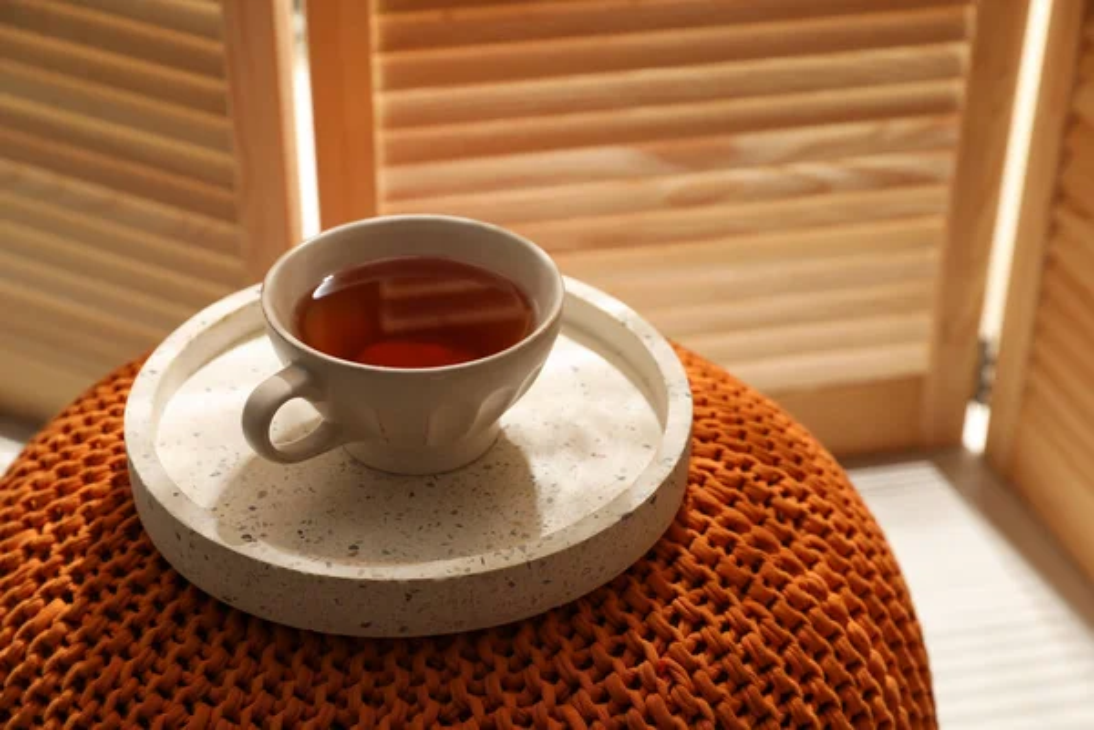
[request] Need depth of the round tray near 411,526 from the camera.
A: 74 centimeters B: 403 centimeters C: 229 centimeters D: 130 centimeters
[reply] A: 74 centimeters
[request] camera to the white ceramic cup distance pls
A: 40 centimeters B: 72 centimeters
[reply] B: 72 centimeters
[request] Guess how far the tray rim near 403,573 is from the lens.
A: 117 centimeters B: 70 centimeters C: 42 centimeters
[reply] B: 70 centimeters
[request] The cup rim near 440,369 is how far from the camera?
A: 150 centimeters B: 72 centimeters C: 656 centimeters D: 313 centimeters
[reply] B: 72 centimeters
[request] How far away does the surface at 425,575 sit from the point where this was shot?
A: 70 centimeters B: 151 centimeters
[reply] A: 70 centimeters
[request] From where this photo was taken, how far away is the surface at 345,398?
A: 72 centimeters B: 130 centimeters
[reply] A: 72 centimeters
[request] What is the depth value of the surface at 141,446?
A: 76 centimeters B: 44 centimeters
[reply] A: 76 centimeters
[request] the depth at the surface at 183,411?
A: 80 centimeters B: 261 centimeters C: 144 centimeters
[reply] A: 80 centimeters
